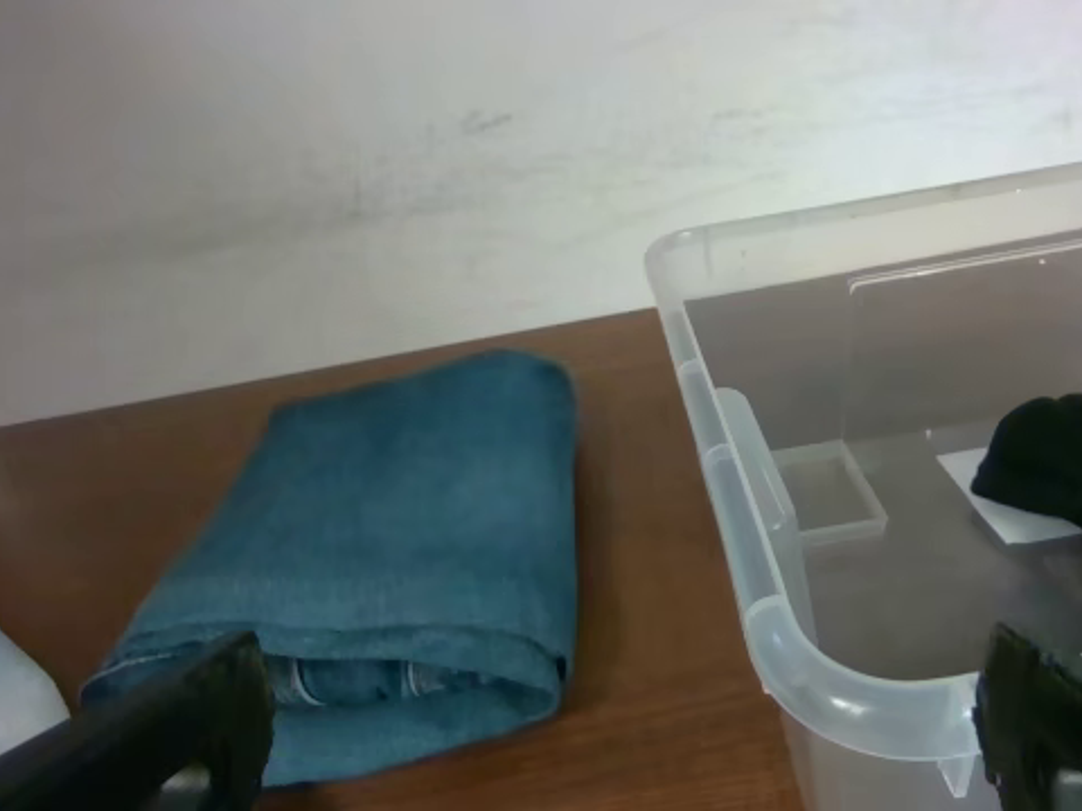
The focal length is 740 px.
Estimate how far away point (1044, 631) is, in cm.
28.5
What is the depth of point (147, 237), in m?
0.573
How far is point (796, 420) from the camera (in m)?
0.400
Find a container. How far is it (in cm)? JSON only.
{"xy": [877, 318], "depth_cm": 37.4}
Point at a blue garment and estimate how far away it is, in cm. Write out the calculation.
Position in the image: (382, 553)
Endpoints: (120, 641), (572, 525)
Size in pixels = sqrt((572 - 120)^2 + (641 - 525)^2) = 467 px
Actual size: about 19.1 cm
Depth = focal length * actual size / size in pixels = 740 * 19.1 / 467 = 30.3 cm
